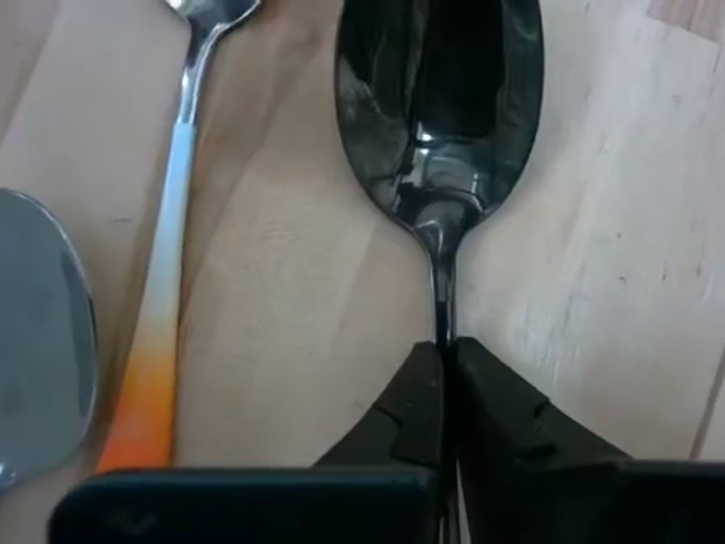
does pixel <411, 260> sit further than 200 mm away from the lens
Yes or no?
No
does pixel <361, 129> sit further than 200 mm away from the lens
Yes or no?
No
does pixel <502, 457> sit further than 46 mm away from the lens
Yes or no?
Yes
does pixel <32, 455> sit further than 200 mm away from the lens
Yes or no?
No
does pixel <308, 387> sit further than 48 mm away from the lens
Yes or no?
Yes
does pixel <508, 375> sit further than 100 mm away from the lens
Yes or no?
No
